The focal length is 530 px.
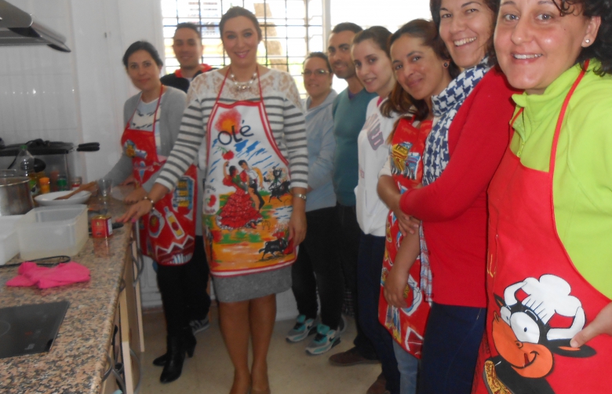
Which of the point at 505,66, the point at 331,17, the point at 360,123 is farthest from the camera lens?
the point at 331,17

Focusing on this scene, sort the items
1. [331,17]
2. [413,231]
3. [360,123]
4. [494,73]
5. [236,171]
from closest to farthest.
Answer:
[494,73], [413,231], [236,171], [360,123], [331,17]

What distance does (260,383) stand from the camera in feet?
7.40

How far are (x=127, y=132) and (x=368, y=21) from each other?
1670 millimetres

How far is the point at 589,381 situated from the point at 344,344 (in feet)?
6.88

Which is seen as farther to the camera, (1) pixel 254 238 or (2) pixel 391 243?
(1) pixel 254 238

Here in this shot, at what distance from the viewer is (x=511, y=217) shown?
0.87 m

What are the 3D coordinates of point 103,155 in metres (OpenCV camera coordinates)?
(-1.16, -0.24, 3.08)

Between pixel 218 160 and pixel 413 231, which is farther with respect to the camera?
pixel 218 160

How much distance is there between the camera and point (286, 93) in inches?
80.8

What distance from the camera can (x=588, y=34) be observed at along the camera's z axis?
794mm

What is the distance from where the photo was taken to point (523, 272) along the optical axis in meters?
0.83

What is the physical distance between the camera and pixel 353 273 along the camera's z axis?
8.22 feet

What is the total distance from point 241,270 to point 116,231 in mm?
481

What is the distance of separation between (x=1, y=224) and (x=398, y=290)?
1.24 m

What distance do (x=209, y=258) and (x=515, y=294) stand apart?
57.1 inches

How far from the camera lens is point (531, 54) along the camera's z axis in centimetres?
80

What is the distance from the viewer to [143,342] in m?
2.72

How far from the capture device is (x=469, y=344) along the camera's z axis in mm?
1144

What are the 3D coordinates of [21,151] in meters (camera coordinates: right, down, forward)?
(-1.25, -0.20, 2.37)

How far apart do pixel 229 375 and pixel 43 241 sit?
1242 mm

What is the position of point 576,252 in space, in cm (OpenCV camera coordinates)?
(39, 8, 76)
